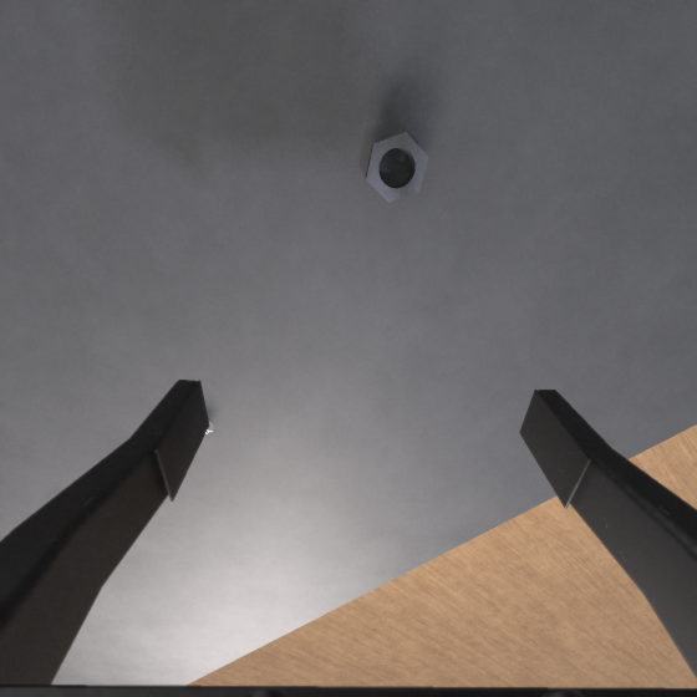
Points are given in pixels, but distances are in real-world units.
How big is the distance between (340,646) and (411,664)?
1.574 ft

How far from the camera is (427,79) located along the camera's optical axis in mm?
201

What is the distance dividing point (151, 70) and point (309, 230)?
0.120 metres

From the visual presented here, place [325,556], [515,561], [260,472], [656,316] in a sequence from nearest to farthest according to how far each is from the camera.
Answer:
[656,316] < [260,472] < [325,556] < [515,561]

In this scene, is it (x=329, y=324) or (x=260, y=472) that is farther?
(x=260, y=472)

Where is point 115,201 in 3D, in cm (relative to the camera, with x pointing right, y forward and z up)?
(-15.0, 23.3, 9.5)

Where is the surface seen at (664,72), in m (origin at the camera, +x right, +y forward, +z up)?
(0.174, 0.199, 0.152)

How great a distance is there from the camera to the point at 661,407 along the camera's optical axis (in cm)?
30.8

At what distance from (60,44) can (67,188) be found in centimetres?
7.5

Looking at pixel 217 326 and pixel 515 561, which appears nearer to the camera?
pixel 217 326

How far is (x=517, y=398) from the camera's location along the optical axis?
30.5cm

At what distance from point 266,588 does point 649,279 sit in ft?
1.637

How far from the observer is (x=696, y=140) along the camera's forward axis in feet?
0.704

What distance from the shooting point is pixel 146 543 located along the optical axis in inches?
15.80

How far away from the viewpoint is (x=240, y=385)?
30.0 centimetres

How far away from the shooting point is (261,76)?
0.660 feet

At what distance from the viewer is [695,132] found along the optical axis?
0.213 metres
